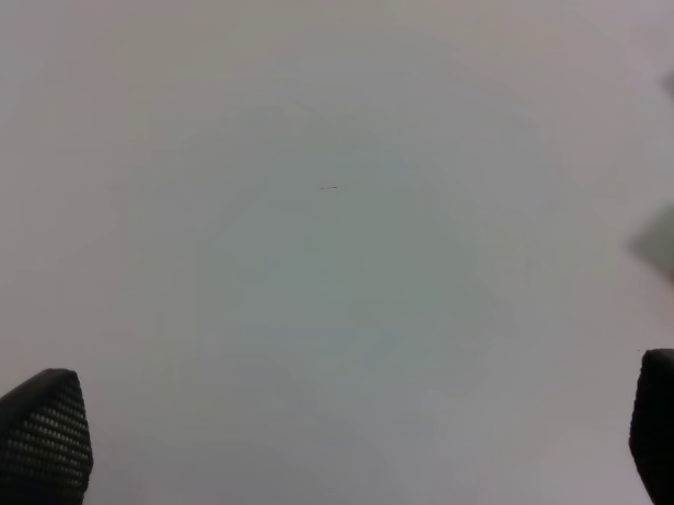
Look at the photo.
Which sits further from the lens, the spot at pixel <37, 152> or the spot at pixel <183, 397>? spot at pixel <37, 152>
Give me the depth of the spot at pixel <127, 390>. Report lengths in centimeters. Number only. 37.5
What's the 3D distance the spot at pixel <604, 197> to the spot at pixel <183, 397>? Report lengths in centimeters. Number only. 30.3
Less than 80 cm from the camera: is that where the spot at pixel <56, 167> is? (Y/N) Y.
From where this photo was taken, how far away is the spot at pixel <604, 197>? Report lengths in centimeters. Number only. 45.6
